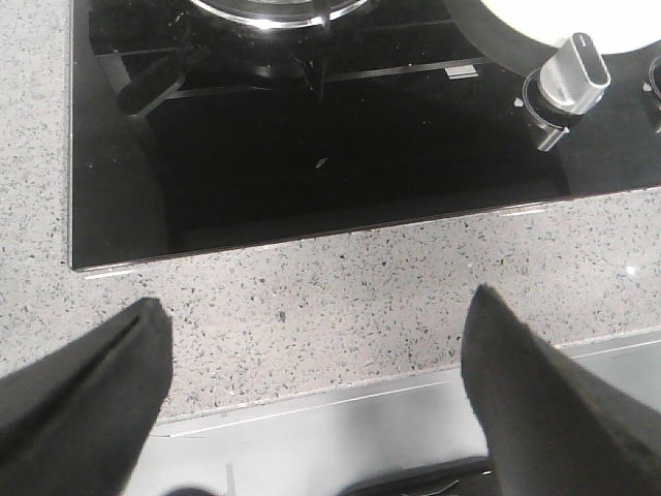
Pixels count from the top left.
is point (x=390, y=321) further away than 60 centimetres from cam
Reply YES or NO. NO
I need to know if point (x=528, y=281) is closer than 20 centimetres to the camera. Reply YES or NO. NO
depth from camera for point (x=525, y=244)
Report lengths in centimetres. 30.2 centimetres
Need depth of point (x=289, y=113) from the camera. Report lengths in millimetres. 325 millimetres
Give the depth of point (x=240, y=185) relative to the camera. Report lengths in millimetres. 302 millimetres
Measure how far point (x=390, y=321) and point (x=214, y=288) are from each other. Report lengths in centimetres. 9.9 centimetres
